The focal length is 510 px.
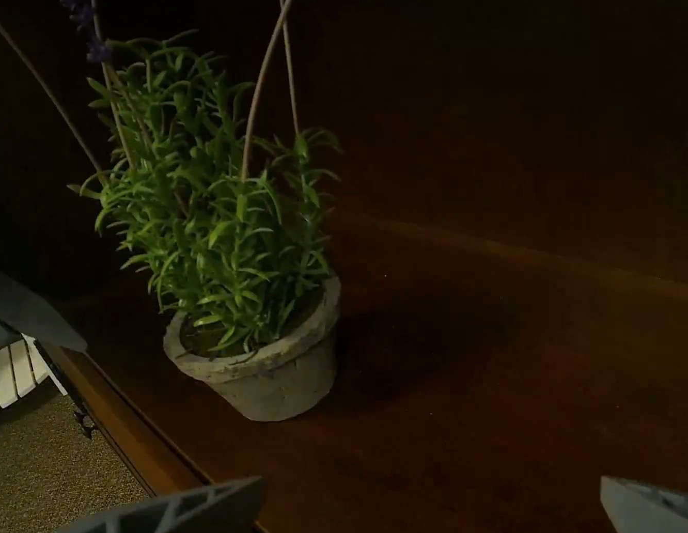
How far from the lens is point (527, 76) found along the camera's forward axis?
33.0 centimetres

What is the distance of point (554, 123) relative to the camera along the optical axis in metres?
0.329

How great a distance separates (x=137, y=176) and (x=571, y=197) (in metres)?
0.271

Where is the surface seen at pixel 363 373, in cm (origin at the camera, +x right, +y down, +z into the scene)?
(1.0, 6.3, 30.3)

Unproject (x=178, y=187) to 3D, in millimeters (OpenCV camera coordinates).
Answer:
(-71, -34, 227)

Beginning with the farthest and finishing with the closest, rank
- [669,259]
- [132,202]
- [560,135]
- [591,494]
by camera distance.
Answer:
[560,135] > [669,259] > [132,202] > [591,494]

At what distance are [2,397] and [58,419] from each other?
11.00 inches

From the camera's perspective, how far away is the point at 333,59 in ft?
1.521

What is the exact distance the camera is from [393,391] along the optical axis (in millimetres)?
282

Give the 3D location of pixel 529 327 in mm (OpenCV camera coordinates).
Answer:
(114, 35, 302)

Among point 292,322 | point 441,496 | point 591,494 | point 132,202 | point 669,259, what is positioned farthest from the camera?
point 669,259

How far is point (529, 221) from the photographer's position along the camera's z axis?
37.7 cm

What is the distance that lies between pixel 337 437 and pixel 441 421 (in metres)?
0.057

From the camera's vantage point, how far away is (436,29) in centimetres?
37.0

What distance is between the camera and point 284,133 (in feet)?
1.865

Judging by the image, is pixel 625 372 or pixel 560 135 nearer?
pixel 625 372

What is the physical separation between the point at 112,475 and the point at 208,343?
1391 mm

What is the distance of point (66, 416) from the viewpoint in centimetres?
172.5

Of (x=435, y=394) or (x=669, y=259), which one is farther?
(x=669, y=259)

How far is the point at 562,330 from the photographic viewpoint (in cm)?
29.2

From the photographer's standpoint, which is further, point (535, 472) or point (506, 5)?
point (506, 5)

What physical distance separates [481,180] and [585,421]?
0.224 m

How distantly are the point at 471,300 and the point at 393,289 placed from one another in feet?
0.216
